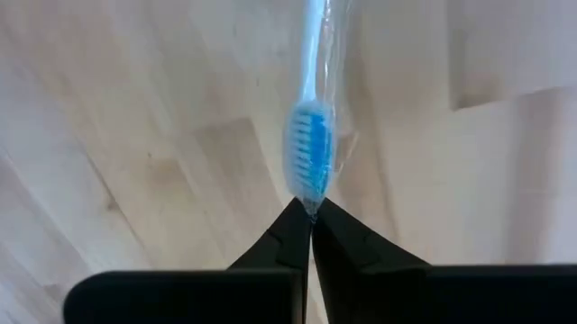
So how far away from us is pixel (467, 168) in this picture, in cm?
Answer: It's 13.9 centimeters away.
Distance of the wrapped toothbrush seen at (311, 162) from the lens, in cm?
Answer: That's 9.5 centimeters.
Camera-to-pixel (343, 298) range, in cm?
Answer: Maybe 7.3 centimeters.
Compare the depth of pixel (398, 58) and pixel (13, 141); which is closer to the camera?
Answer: Pixel (398, 58) is the nearer one.
